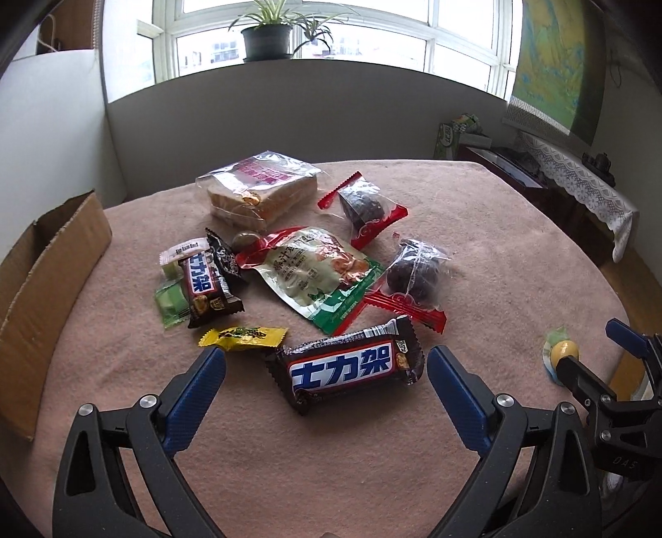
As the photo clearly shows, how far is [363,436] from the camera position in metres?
0.107

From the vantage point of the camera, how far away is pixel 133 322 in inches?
5.82

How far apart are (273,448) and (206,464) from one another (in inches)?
1.47

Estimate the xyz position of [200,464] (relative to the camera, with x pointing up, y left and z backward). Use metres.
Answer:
(-0.095, 0.063, -0.090)

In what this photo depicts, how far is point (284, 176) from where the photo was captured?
0.237 metres

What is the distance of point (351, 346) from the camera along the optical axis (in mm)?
123

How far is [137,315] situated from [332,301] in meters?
0.149

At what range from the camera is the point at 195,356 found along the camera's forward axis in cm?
13.5

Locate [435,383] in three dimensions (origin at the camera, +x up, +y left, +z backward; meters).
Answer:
(-0.048, -0.049, -0.099)

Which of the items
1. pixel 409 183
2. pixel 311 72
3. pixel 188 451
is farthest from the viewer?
pixel 311 72

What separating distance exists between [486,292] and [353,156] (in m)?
0.737

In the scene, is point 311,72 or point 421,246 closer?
point 421,246

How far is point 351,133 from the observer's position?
0.725m

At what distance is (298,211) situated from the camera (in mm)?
250

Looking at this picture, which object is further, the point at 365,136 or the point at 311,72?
the point at 365,136

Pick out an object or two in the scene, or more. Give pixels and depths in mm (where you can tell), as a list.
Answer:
- brown chocolate bar (352, 366): 117 mm
- open cardboard box (45, 265)
- green-and-red pouch (316, 269): 176 mm
- yellow candy (242, 337): 130 mm

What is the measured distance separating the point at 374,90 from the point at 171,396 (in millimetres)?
866

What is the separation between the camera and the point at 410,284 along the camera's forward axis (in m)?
0.154
